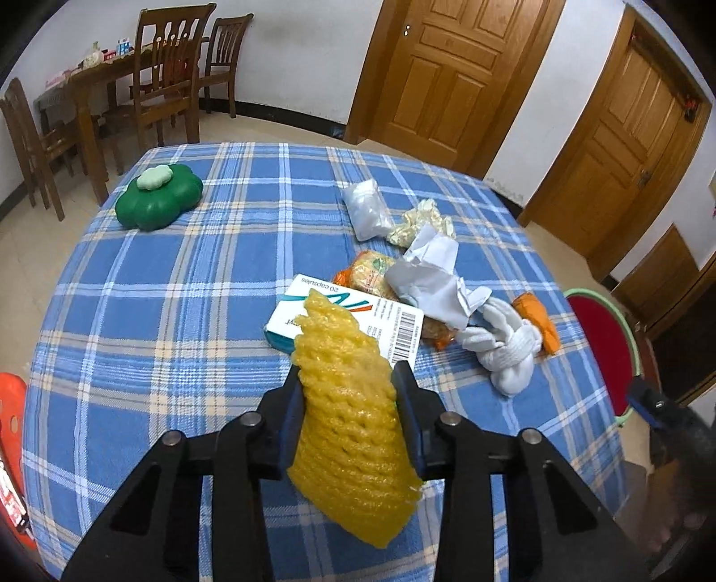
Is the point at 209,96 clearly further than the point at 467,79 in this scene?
Yes

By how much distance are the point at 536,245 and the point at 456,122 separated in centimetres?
100.2

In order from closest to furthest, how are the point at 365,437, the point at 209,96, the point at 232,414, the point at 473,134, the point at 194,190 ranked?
the point at 365,437
the point at 232,414
the point at 194,190
the point at 473,134
the point at 209,96

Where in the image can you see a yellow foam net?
(349, 403)

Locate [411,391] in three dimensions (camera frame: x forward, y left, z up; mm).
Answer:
(89, -19, -33)

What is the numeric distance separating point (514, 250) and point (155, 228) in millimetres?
408

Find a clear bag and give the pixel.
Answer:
(367, 207)

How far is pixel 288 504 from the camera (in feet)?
0.373

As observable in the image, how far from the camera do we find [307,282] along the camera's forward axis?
7.09 inches

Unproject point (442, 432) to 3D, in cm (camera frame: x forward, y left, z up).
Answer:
(6.7, -2.5, -3.8)

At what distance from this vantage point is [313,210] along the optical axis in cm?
26.1

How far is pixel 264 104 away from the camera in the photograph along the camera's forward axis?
1675 millimetres

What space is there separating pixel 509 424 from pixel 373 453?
0.149 metres

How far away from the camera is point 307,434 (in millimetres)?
90

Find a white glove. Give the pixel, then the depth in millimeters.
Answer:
(505,349), 166 millimeters

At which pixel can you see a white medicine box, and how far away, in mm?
(394, 326), 165 mm

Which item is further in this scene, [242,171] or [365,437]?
[242,171]

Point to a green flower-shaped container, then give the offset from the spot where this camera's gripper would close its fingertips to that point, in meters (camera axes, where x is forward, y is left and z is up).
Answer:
[156,197], offset (0.061, 0.180, 0.125)

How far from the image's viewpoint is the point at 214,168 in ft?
0.906

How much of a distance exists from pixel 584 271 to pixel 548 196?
0.659 m

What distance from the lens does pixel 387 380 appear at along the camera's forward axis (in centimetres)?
9.7

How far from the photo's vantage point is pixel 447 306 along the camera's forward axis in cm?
16.9

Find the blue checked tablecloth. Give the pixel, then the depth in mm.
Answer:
(178, 313), 164 mm
